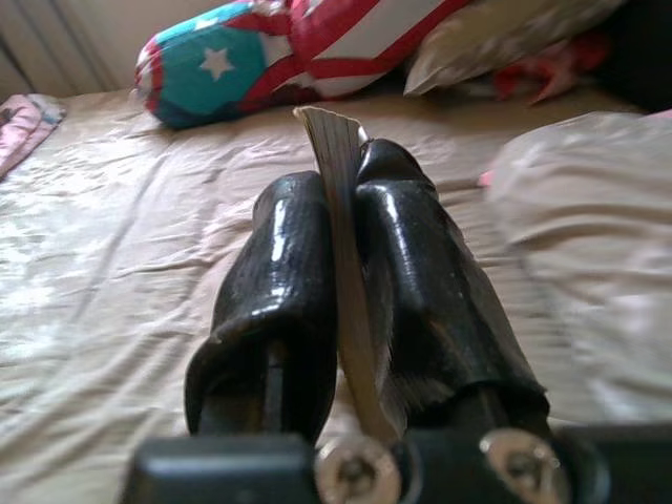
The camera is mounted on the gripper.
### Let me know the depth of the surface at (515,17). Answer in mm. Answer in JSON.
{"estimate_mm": 767}

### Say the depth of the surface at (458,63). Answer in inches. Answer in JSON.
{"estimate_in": 30.9}

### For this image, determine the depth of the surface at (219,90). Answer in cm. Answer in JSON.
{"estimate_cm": 93.9}

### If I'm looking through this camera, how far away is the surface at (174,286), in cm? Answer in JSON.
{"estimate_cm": 56.2}

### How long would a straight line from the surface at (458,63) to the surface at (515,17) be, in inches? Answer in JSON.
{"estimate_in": 5.1}

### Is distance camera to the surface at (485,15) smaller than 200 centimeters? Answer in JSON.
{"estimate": true}

